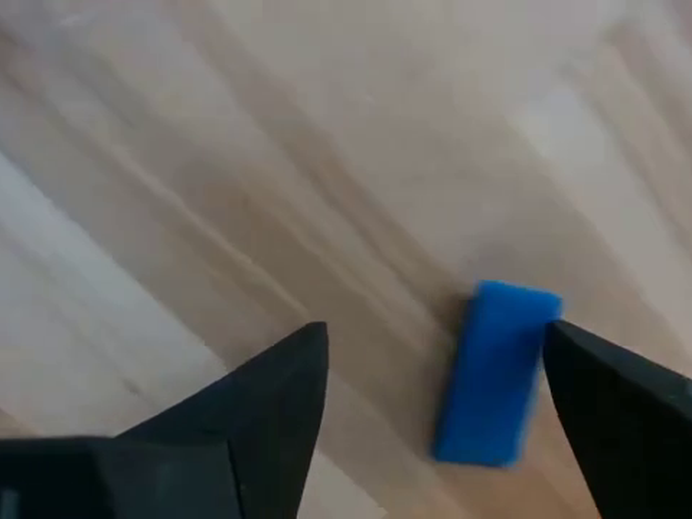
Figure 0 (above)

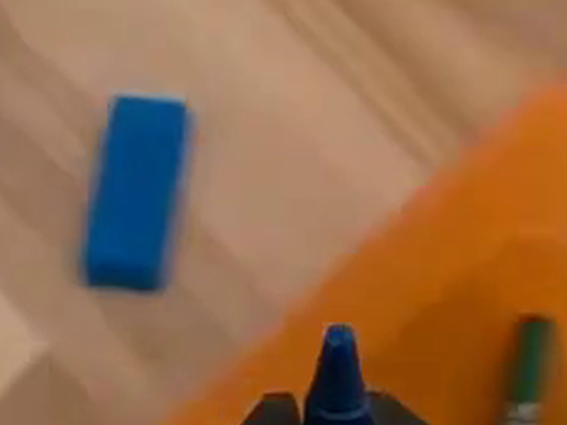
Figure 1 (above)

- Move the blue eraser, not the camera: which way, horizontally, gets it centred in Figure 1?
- right
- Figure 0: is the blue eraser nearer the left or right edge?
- right
